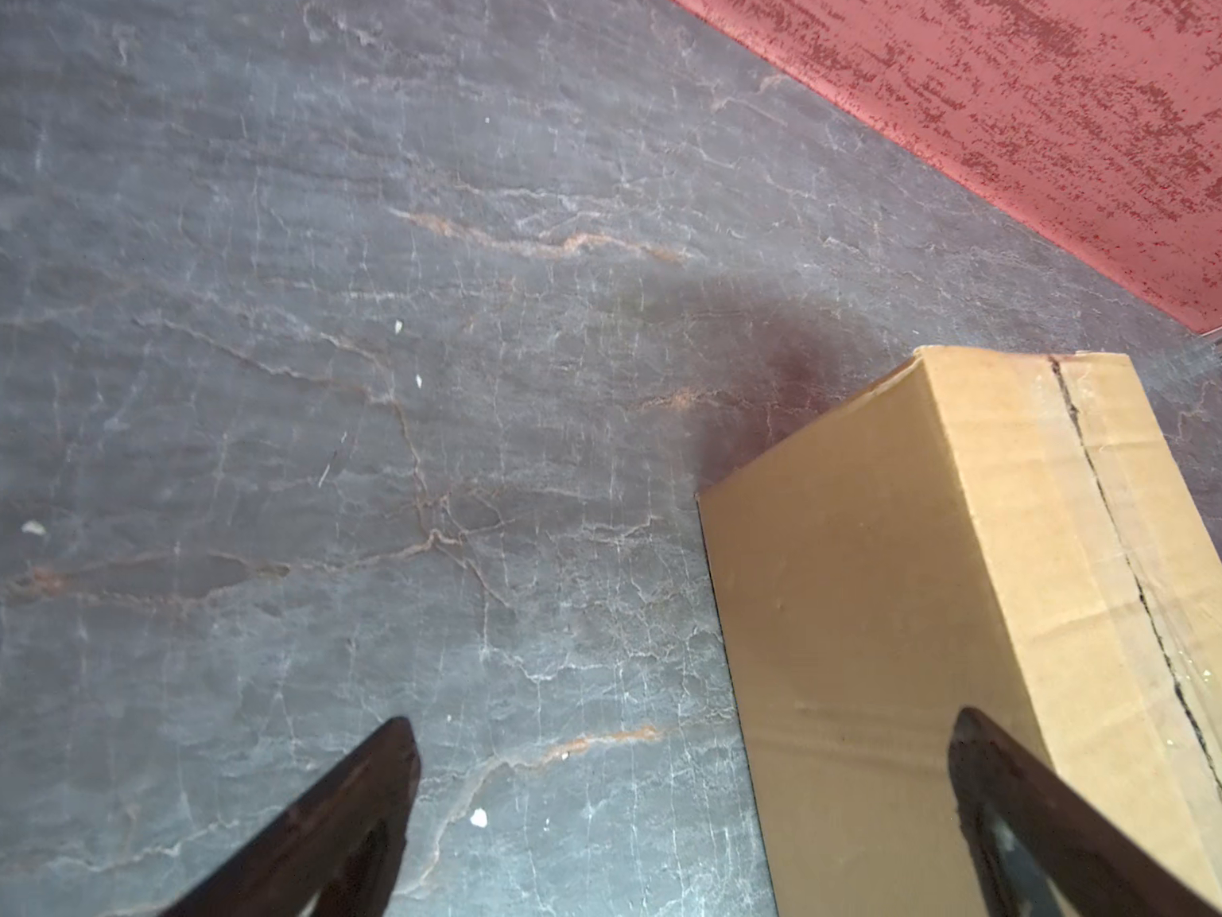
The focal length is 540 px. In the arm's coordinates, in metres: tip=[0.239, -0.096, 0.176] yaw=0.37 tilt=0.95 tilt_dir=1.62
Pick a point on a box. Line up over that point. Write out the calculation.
Box: at (963, 547)
Going straight down, the gripper lands at: (520, 716)
Error right in the image ~ 0.096 m
Error up in the image ~ 0.044 m
Image right, in the arm's axes = (cos(yaw), sin(yaw)) = (cos(0.37), sin(0.37)) = (0.932, 0.362)
Image up, in the arm's axes = (-sin(yaw), cos(yaw)) = (-0.362, 0.932)
Move = error right * image right + error up * image up = 0.096 * (0.932, 0.362) + 0.044 * (-0.362, 0.932) = (0.074, 0.076) m
New position = tip + move = (0.239, -0.096) + (0.074, 0.076) = (0.313, -0.020) m
Length of the move = sqrt(0.074**2 + 0.076**2) = 0.106 m
Lined up before the move (within 0.02 m)? 0.106 >= 0.02, so no
